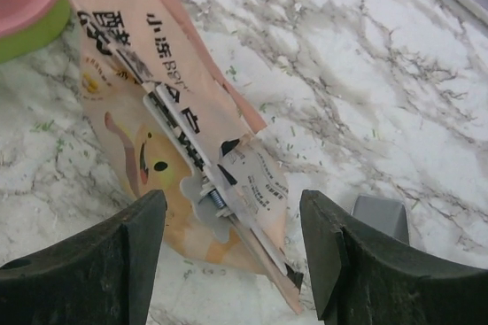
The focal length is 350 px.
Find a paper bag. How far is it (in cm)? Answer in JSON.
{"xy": [143, 51], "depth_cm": 24.1}
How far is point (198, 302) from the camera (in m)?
0.345
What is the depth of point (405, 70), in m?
0.418
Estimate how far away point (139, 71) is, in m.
0.215
